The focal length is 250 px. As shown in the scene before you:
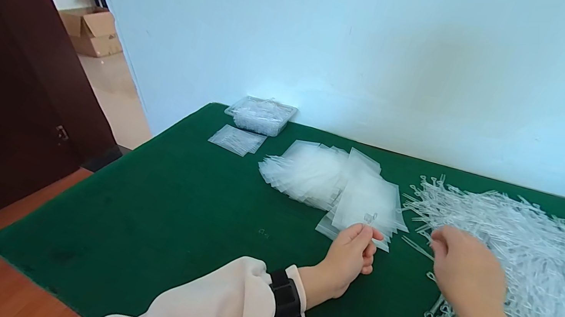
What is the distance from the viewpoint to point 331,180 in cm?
52.0

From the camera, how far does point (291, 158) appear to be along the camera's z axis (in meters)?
0.583

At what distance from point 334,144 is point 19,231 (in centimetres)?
66.1

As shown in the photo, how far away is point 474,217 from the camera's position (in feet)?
1.537

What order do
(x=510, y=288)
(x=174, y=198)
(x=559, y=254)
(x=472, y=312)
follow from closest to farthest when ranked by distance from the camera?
1. (x=472, y=312)
2. (x=510, y=288)
3. (x=559, y=254)
4. (x=174, y=198)

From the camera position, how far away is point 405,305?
41.8cm

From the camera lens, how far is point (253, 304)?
0.289 meters

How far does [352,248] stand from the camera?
0.356 meters

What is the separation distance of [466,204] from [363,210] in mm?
216

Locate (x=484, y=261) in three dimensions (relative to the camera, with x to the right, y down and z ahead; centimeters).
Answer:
(24.1, 12.3, 29.8)

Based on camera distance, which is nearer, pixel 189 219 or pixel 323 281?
pixel 323 281

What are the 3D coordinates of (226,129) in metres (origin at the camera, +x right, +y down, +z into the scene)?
(-0.158, -0.081, 0.701)

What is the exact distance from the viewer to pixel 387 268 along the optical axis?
0.452 m

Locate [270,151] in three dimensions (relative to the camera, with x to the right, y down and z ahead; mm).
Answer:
(-31, -19, 649)

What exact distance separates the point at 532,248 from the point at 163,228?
0.748m

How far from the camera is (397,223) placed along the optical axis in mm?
480

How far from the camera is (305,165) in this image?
1.820 ft

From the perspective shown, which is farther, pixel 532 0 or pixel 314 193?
pixel 532 0

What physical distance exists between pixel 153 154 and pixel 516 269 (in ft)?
2.381

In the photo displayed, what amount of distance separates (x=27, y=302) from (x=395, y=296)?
138.2 cm

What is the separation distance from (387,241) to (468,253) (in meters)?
0.151

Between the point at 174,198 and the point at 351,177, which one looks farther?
the point at 174,198

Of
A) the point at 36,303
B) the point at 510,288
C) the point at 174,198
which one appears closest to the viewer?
the point at 510,288
